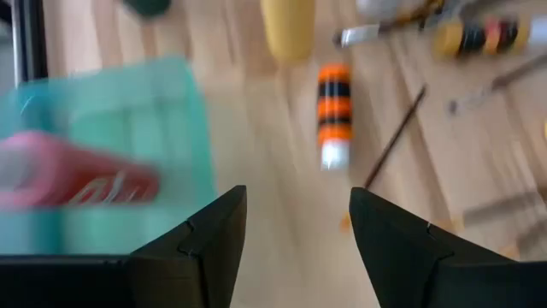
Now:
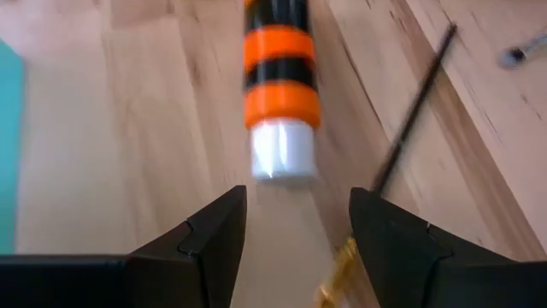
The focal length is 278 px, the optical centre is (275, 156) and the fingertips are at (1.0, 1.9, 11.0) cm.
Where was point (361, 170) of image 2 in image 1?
[368, 162]
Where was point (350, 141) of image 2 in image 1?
[364, 147]
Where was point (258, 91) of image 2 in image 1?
[325, 127]
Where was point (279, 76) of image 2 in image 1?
[335, 121]
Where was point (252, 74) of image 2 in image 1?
[323, 118]
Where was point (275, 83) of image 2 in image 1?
[333, 123]
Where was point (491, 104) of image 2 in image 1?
[437, 134]
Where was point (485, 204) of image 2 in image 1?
[425, 185]
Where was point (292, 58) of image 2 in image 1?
[341, 112]
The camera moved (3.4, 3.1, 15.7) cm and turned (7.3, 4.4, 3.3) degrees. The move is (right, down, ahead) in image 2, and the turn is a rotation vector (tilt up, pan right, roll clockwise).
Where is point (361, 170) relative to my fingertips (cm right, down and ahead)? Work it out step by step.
Match in image 1: (368, 162)
Lens distortion: small, but the parallax is too slight for a reliable depth
Depth by eye ≈ 13.2 cm
Right of the camera = (x - centre x) * depth / focal length = (361 - 275) * 13.2 / 278 = 4.1 cm
Down from the camera = (y - centre y) * depth / focal length = (170 - 156) * 13.2 / 278 = 0.7 cm
Offset = (right, down, depth) - fingertips = (4.1, 0.7, 13.2) - (1.0, 1.9, 11.0) = (3.1, -1.2, 2.2) cm
Between the fingers? no
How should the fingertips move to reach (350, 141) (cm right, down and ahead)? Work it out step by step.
Match in image 1: (364, 147)
Lens distortion: small
With the camera's turn undone = (364, 147) rotated by (-7.3, -4.4, -3.3) degrees = (342, 178)
Shift in y = 178 - 141 = 37 px
Pixels from centre = 178 - 156 = 22 px
Depth = (focal length * move down - pixels from centre * move ahead) / shift = (278 * 3.1 - 22 * 15.7) / 37 = (861.8 - 345.4) / 37 = 516.4 / 37 = 14.0 cm
Right of the camera = (x - centre x) * depth / focal length = (350 - 275) * 14.0 / 278 = 3.8 cm
Down from the camera = (y - centre y) * depth / focal length = (141 - 156) * 14.0 / 278 = -0.8 cm
Offset = (right, down, depth) - fingertips = (3.8, -0.8, 14.0) - (1.0, 1.9, 11.0) = (2.8, -2.7, 3.0) cm
Between the fingers? no
